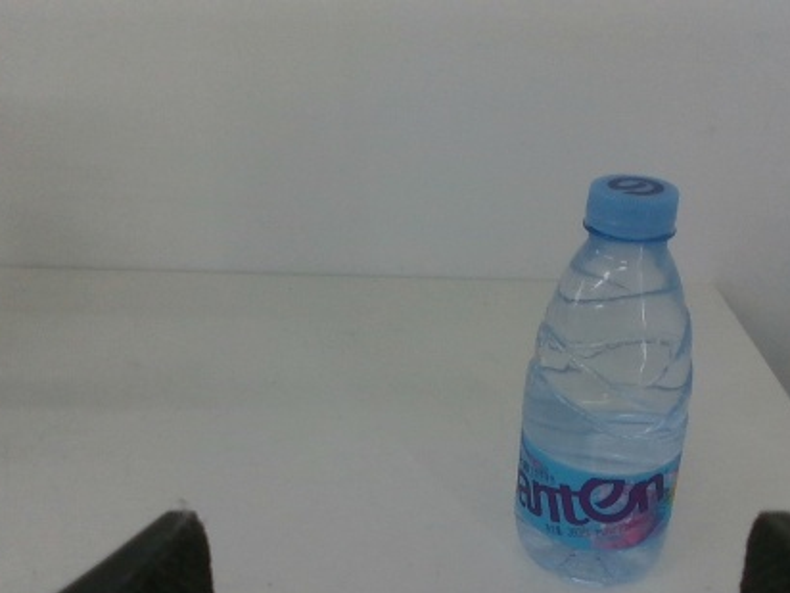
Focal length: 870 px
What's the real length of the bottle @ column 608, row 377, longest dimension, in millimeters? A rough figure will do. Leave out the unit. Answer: 168
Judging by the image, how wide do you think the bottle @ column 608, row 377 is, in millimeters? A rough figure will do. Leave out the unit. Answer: 64
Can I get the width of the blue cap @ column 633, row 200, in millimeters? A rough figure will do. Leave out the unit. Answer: 30
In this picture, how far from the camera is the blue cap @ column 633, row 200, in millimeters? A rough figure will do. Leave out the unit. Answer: 301
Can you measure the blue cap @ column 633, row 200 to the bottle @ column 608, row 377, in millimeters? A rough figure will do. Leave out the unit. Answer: 67
